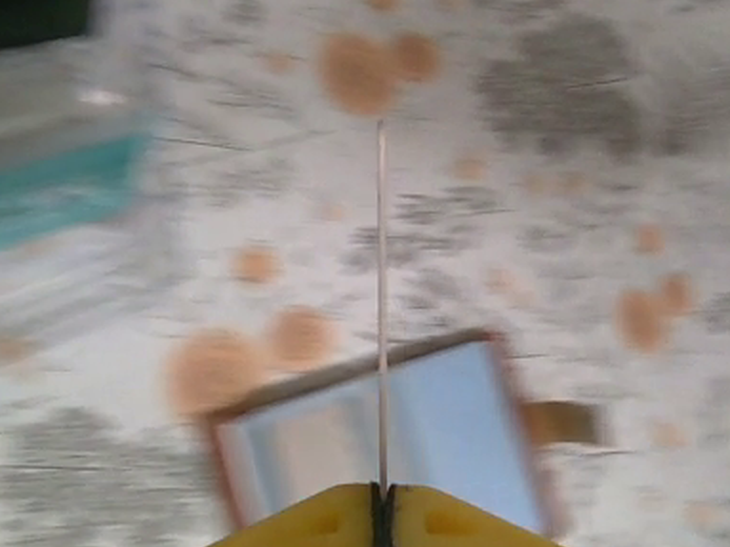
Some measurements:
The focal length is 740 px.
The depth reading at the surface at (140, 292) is 297mm.
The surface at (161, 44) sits 328mm from the camera.
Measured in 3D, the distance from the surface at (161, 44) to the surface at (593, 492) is 308mm.
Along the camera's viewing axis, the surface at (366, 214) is 361mm out.
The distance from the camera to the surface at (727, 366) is 468mm.
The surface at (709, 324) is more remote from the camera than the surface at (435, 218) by 89mm.
